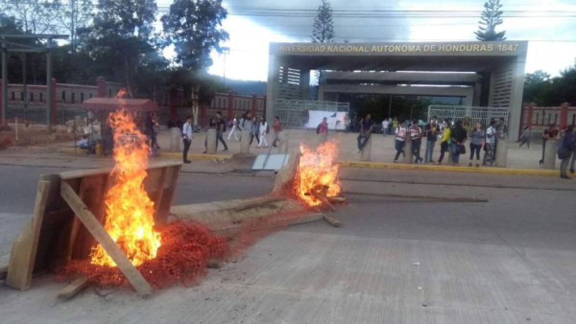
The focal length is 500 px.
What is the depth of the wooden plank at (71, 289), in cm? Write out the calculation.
Endpoints: (59, 299), (88, 278)
True size: about 33.4 cm
Size in the image = sqrt((88 - 59)^2 + (299 - 278)^2) = 36 px
Distance = focal length * true size / size in the image = 500 * 33.4 / 36 = 463.9 cm
